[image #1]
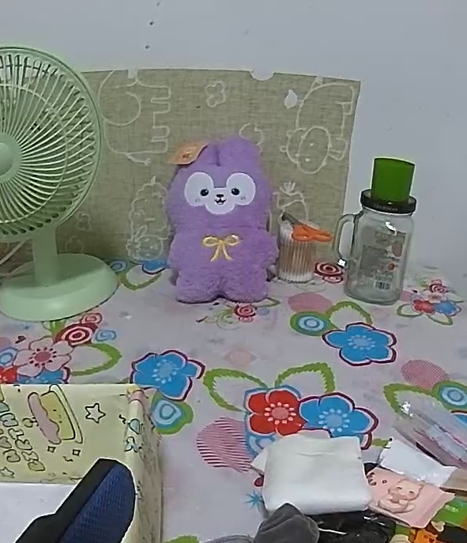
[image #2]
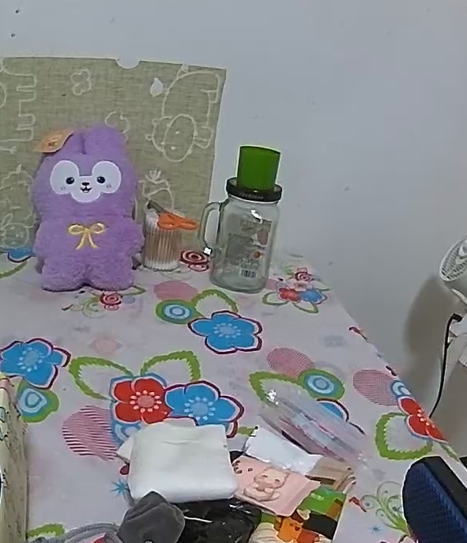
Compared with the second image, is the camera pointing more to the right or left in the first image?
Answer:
left
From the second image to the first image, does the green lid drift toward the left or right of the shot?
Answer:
right
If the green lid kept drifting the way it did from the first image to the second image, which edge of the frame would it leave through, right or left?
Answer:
left
